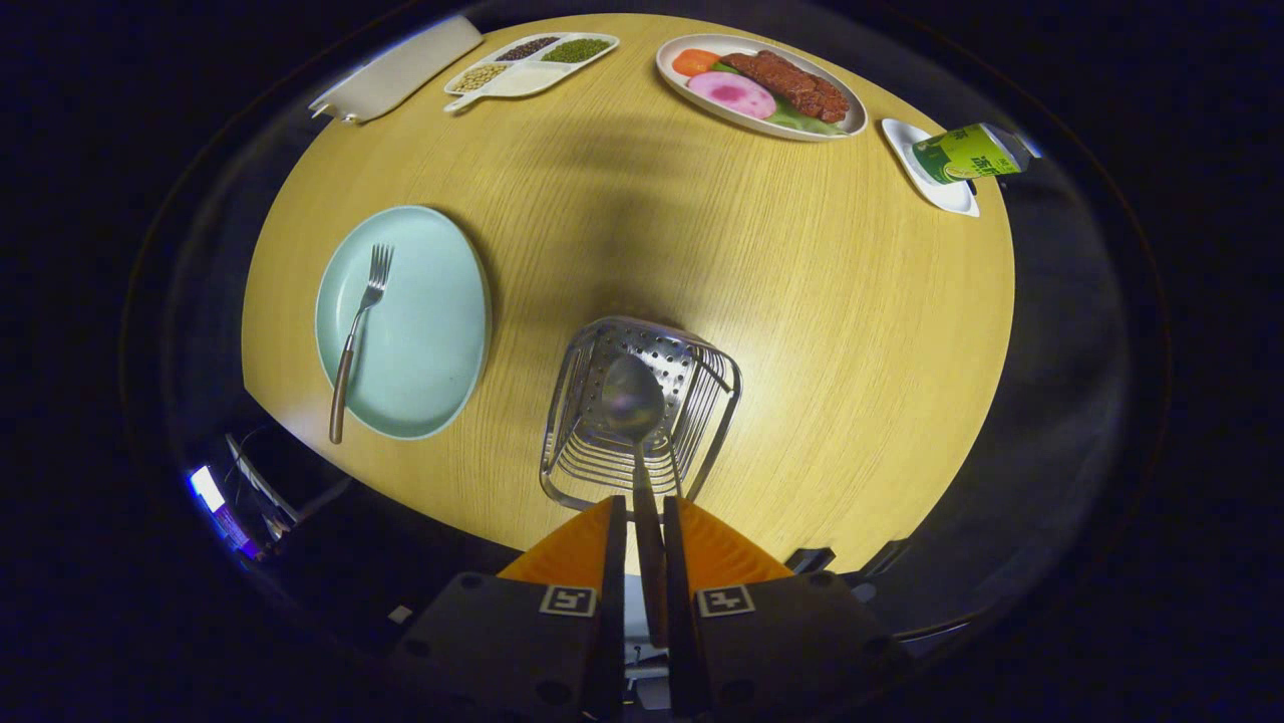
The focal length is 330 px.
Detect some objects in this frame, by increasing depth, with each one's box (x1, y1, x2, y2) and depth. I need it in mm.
1. light blue plate: [315, 206, 491, 439], 225 mm
2. metal wire basket: [540, 316, 741, 510], 248 mm

